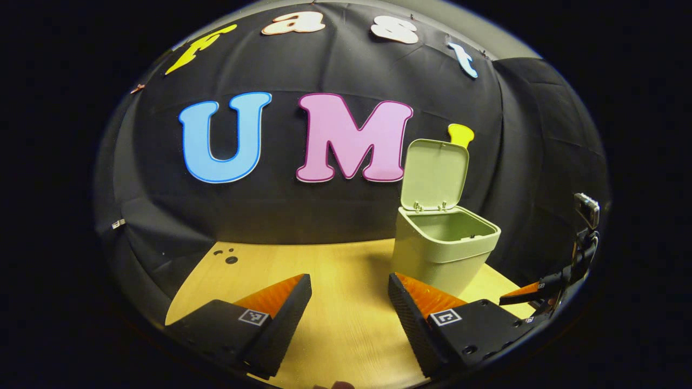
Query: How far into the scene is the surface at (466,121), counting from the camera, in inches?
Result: 20.5 in
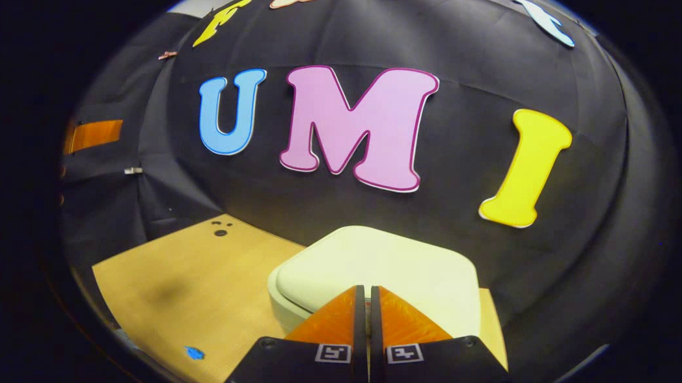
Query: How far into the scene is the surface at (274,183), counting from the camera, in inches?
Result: 22.3 in
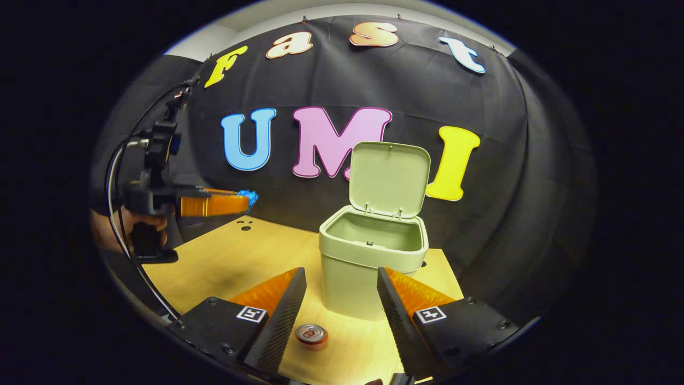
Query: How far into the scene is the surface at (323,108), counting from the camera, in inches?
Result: 20.0 in
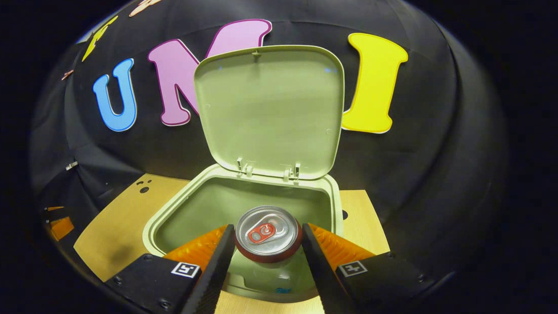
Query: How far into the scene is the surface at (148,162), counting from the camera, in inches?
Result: 21.0 in
